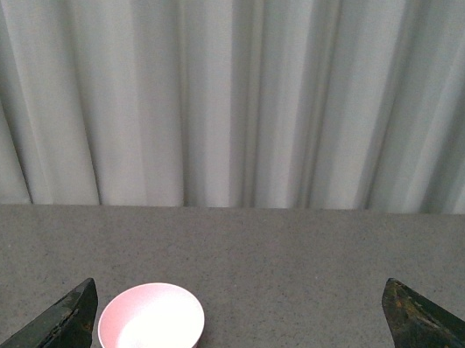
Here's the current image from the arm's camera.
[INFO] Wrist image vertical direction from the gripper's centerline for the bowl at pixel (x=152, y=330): down
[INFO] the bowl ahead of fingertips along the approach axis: 228 millimetres
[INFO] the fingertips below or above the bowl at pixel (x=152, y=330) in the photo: above
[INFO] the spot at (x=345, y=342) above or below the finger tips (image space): below
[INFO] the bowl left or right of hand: left
